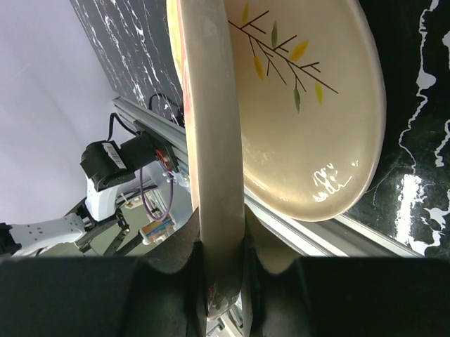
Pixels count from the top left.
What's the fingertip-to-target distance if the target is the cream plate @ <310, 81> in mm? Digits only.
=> 84
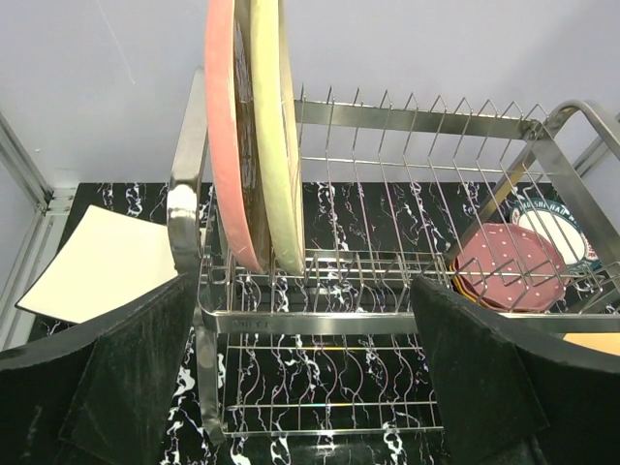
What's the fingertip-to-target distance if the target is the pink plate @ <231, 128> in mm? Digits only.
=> 89
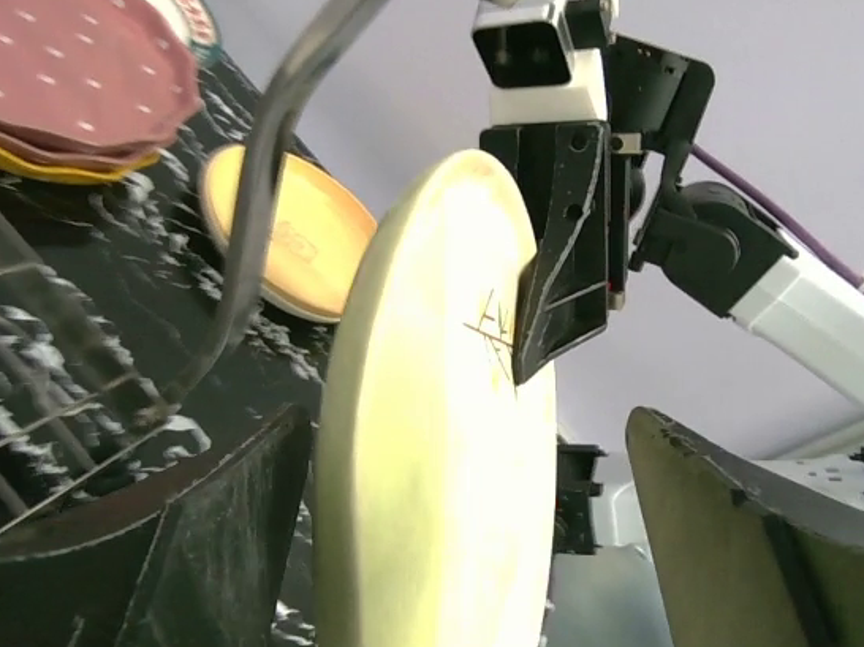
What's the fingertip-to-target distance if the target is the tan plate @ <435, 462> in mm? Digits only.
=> 23
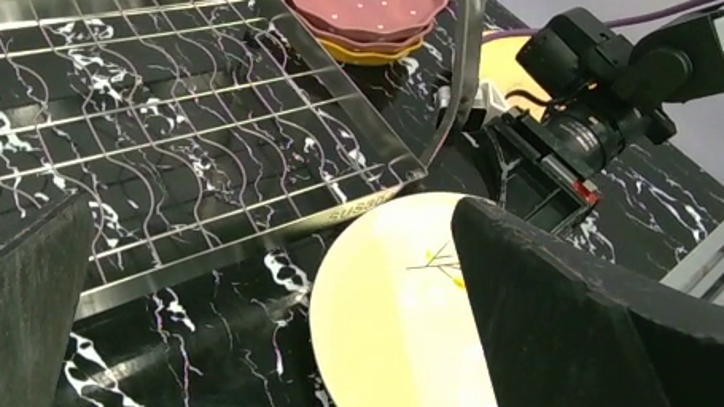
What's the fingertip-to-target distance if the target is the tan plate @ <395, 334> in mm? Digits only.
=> 334
